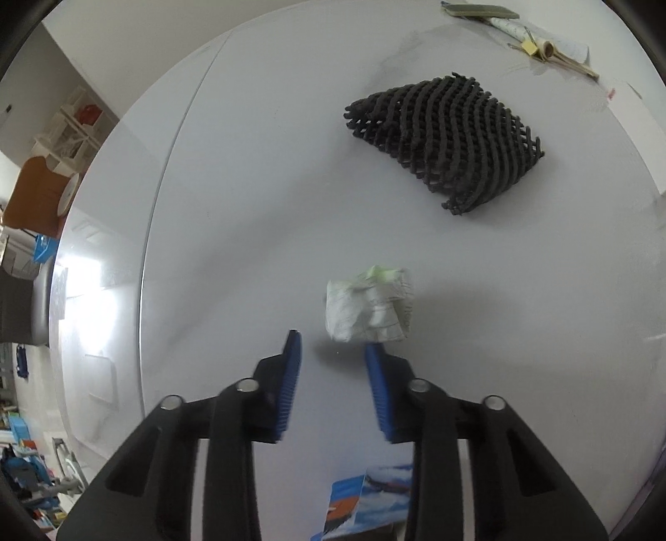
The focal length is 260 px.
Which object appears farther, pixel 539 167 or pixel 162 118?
pixel 162 118

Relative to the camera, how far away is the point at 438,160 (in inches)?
4.91

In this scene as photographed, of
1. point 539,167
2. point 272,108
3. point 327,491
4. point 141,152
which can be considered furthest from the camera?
point 141,152

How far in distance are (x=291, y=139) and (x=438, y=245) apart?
131 millimetres

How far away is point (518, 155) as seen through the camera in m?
0.13

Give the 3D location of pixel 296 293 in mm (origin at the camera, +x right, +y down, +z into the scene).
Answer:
(-19, 11, 140)

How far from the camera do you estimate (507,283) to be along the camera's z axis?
0.12m

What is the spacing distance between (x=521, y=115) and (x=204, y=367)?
0.34 metres

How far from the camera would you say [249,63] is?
23.7 cm

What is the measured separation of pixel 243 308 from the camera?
5.57 inches

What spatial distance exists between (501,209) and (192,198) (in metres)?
0.22

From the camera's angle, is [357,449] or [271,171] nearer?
[357,449]

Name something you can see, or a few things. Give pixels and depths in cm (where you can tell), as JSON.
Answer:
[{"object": "crumpled white paper ball", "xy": [369, 308], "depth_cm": 10.6}, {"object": "blue printed wrapper", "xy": [366, 500]}, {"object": "black mesh sleeve", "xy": [448, 142]}, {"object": "white marble table", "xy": [250, 187], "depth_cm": 16.6}]

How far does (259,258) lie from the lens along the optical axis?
0.15 m

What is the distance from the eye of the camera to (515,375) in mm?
109

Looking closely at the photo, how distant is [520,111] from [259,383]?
301 millimetres

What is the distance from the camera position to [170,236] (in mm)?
166

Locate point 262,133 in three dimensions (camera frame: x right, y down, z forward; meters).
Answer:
(-0.057, -0.115, 0.183)
